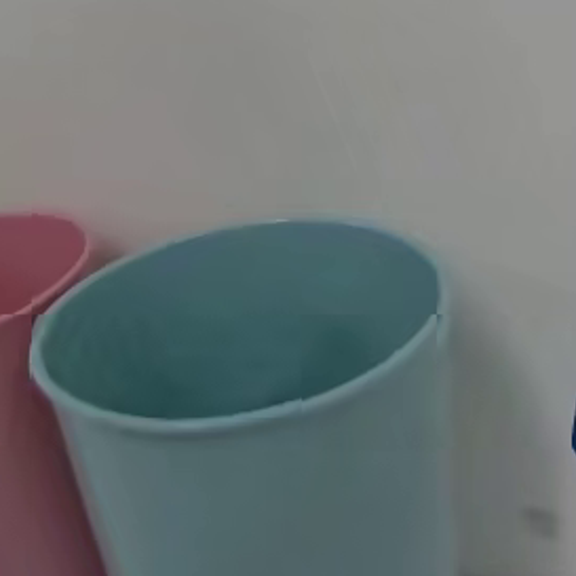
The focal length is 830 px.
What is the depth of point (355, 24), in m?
0.377
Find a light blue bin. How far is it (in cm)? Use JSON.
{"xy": [266, 482], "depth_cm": 26.4}
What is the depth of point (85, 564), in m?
0.400
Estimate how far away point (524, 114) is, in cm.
35.9
